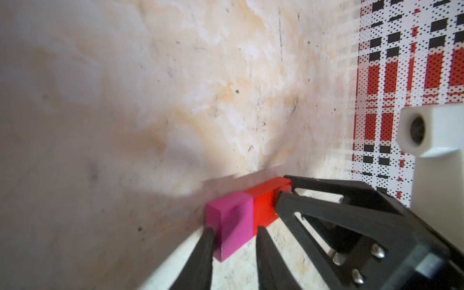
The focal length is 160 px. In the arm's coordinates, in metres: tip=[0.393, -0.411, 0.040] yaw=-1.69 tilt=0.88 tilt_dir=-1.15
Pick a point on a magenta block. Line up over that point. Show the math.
Magenta block: pixel (231, 215)
Going straight down, the gripper lands at: (226, 231)
Error right in the picture ≈ 0.003 m
Error up in the picture ≈ 0.008 m
Picture right, in the arm's axes = (cos(yaw), sin(yaw)) = (cos(-1.69), sin(-1.69)) = (-0.119, -0.993)
Picture up, in the arm's axes = (-sin(yaw), cos(yaw)) = (0.993, -0.119)
Move = error right × picture right + error up × picture up = 0.003 × (-0.119, -0.993) + 0.008 × (0.993, -0.119) = (0.008, -0.004) m
Target = tip + move = (0.393, -0.411) + (0.008, -0.004) = (0.401, -0.415) m
Length of the move = √(0.008² + (-0.004)²) = 0.009 m
Lined up already (within 0.02 m)? 0.009 < 0.02, so yes
